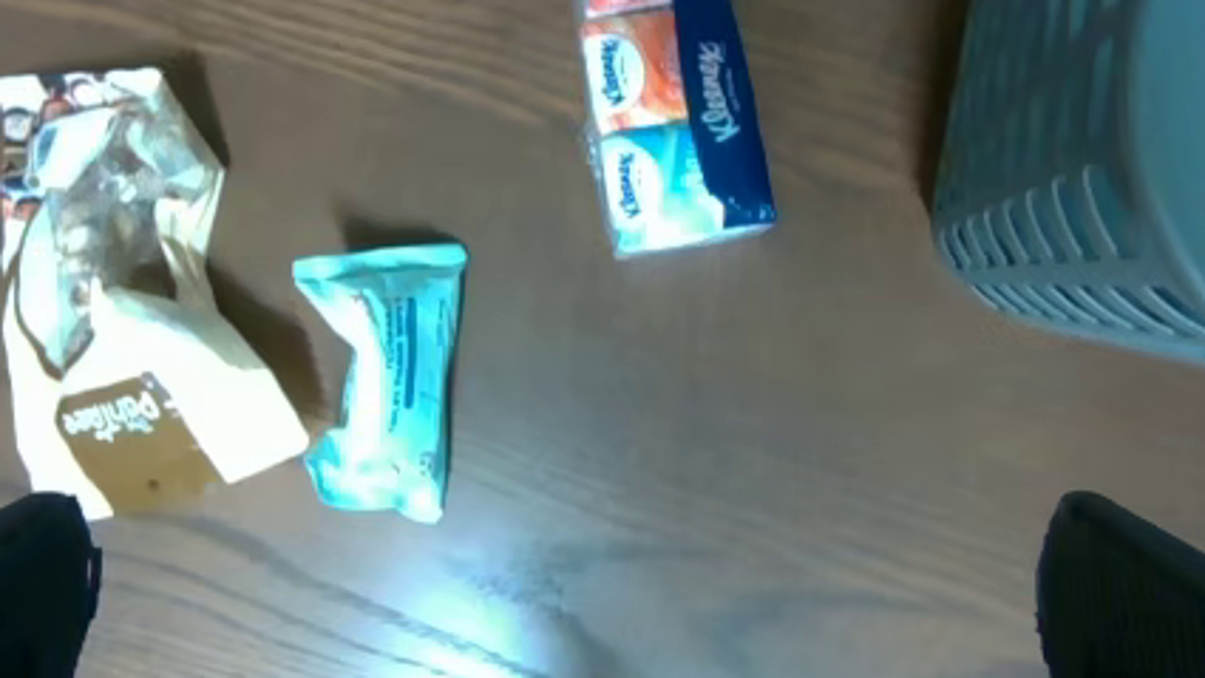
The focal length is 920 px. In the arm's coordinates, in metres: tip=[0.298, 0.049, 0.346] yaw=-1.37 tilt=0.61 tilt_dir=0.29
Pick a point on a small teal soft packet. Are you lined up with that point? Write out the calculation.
Small teal soft packet: pixel (381, 293)
Spot straight below the gripper: (568, 404)
Offset right in the picture ≈ -0.084 m
Offset up in the picture ≈ 0.050 m
Picture right, in the arm's axes = (cos(yaw), sin(yaw)) = (cos(-1.37), sin(-1.37)) = (0.199, -0.980)
Picture up, in the arm's axes = (-sin(yaw), cos(yaw)) = (0.980, 0.199)
Move = offset right × picture right + offset up × picture up = -0.084 × (0.199, -0.980) + 0.050 × (0.980, 0.199) = (0.032, 0.092) m
Target = tip + move = (0.298, 0.049) + (0.032, 0.092) = (0.330, 0.141) m
Distance to move = √(0.032² + 0.092²) = 0.097 m
Lined up (within 0.02 m)? 0.097 ≥ 0.02, so no
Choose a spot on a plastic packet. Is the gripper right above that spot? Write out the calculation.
Plastic packet: pixel (676, 126)
Spot straight below the gripper: (568, 404)
Offset right in the picture ≈ 0.048 m
Offset up in the picture ≈ 0.123 m
Picture right, in the arm's axes = (cos(yaw), sin(yaw)) = (cos(-1.37), sin(-1.37)) = (0.199, -0.980)
Picture up, in the arm's axes = (-sin(yaw), cos(yaw)) = (0.980, 0.199)
Move = offset right × picture right + offset up × picture up = 0.048 × (0.199, -0.980) + 0.123 × (0.980, 0.199) = (0.130, -0.023) m
Target = tip + move = (0.298, 0.049) + (0.130, -0.023) = (0.428, 0.026) m
Distance to move = √(0.130² + (-0.023)²) = 0.132 m
Lined up (within 0.02 m)? 0.132 ≥ 0.02, so no
